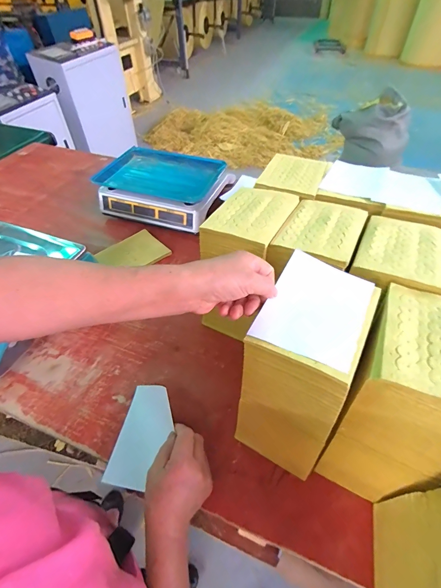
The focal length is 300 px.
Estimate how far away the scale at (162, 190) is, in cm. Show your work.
Endpoints: (94, 174), (215, 200)
Actual size: about 36.3 cm
Size in the image = sqrt((215 - 94)^2 + (200 - 174)^2) = 124 px
Depth = focal length * actual size / size in the image = 300 * 36.3 / 124 = 87.8 cm
